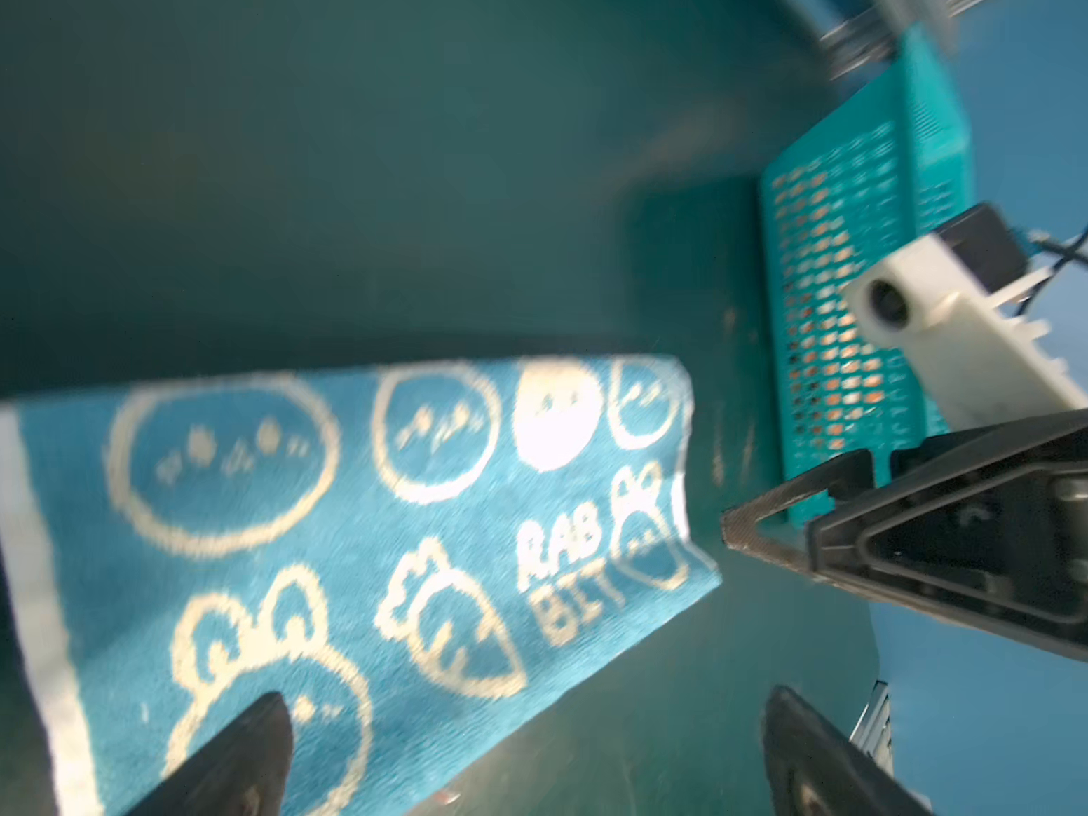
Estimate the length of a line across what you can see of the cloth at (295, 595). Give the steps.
True size ≈ 25.7 cm
Opposite edges: (16, 620), (710, 560)
Size in the image = √((710 - 16)² + (620 - 560)²) = 697 px
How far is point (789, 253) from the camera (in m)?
0.348
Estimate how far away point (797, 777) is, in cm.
7.9
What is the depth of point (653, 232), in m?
0.274
